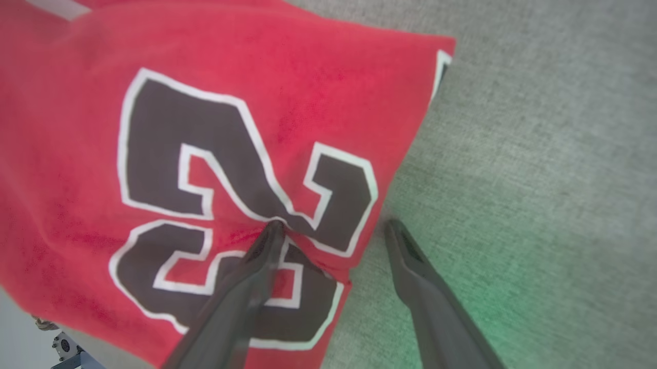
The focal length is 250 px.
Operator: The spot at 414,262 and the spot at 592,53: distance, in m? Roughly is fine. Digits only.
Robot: 0.09
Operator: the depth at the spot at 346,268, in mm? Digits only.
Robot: 97
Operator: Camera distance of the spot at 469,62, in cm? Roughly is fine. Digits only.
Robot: 9
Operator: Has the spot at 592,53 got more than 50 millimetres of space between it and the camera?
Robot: yes
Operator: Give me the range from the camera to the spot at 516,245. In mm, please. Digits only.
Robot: 86
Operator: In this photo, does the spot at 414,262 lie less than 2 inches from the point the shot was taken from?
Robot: no
